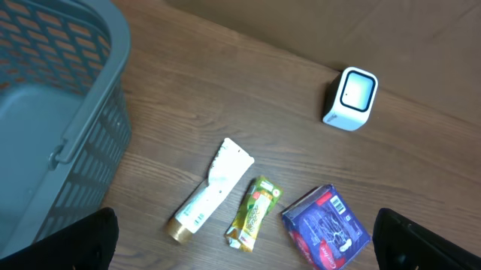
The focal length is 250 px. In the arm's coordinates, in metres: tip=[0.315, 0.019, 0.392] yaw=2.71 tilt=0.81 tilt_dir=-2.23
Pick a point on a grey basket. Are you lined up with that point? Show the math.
Grey basket: pixel (65, 130)
Going straight down, the gripper lands at: (192, 219)
Offset right in the picture: about -0.124 m
Offset up in the picture: about 0.072 m
Picture right, in the arm's axes = (cos(yaw), sin(yaw)) = (cos(2.71), sin(2.71)) = (-0.908, 0.418)
Picture up, in the arm's axes = (-sin(yaw), cos(yaw)) = (-0.418, -0.908)
Move = offset right * picture right + offset up * picture up = -0.124 * (-0.908, 0.418) + 0.072 * (-0.418, -0.908) = (0.082, -0.117) m
New position = tip + move = (0.315, 0.019) + (0.082, -0.117) = (0.397, -0.098) m
Length of the move = sqrt(0.082^2 + (-0.117)^2) = 0.143 m
Lined up (within 0.02 m)? 0.143 >= 0.02, so no
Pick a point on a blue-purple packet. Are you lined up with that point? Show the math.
Blue-purple packet: pixel (328, 232)
Going straight down, the gripper lands at: (192, 219)
Offset right in the picture: about 0.247 m
Offset up in the picture: about -0.022 m
Picture right, in the arm's axes = (cos(yaw), sin(yaw)) = (cos(2.71), sin(2.71)) = (-0.908, 0.418)
Picture up, in the arm's axes = (-sin(yaw), cos(yaw)) = (-0.418, -0.908)
Move = offset right * picture right + offset up * picture up = 0.247 * (-0.908, 0.418) + (-0.022) * (-0.418, -0.908) = (-0.215, 0.123) m
New position = tip + move = (0.315, 0.019) + (-0.215, 0.123) = (0.100, 0.142) m
Length of the move = sqrt((-0.215)^2 + 0.123^2) = 0.248 m
Lined up (within 0.02 m)? 0.248 >= 0.02, so no
